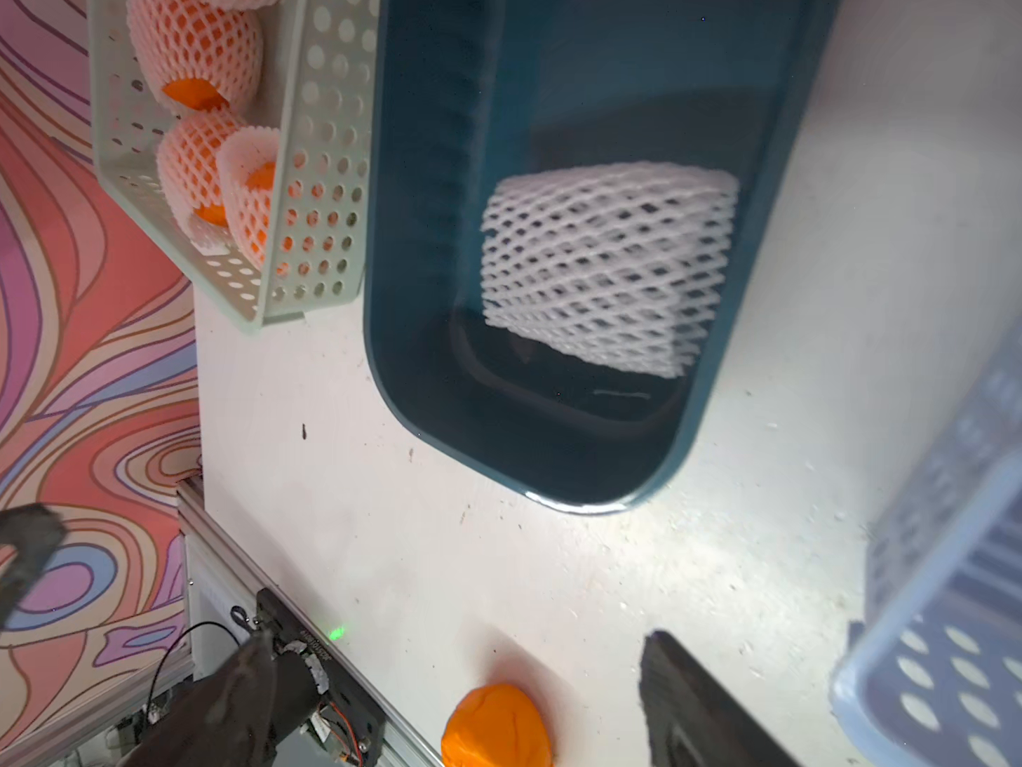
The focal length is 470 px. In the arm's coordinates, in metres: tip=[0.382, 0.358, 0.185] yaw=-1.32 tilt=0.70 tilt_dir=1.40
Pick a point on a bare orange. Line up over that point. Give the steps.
Bare orange: pixel (496, 749)
Spot straight below the gripper: (630, 496)
Gap right in the image ≈ -0.080 m
Gap up in the image ≈ -0.189 m
Image right, in the arm's axes = (cos(yaw), sin(yaw)) = (cos(-1.32), sin(-1.32)) = (0.248, -0.969)
Image up, in the arm's axes = (-sin(yaw), cos(yaw)) = (0.969, 0.248)
Move = gap right × image right + gap up × image up = -0.080 × (0.248, -0.969) + (-0.189) × (0.969, 0.248) = (-0.203, 0.031) m
New position = tip + move = (0.382, 0.358) + (-0.203, 0.031) = (0.179, 0.389) m
Distance to move = √((-0.203)² + 0.031²) = 0.205 m
Lined up already (within 0.02 m)? 0.205 ≥ 0.02, so no
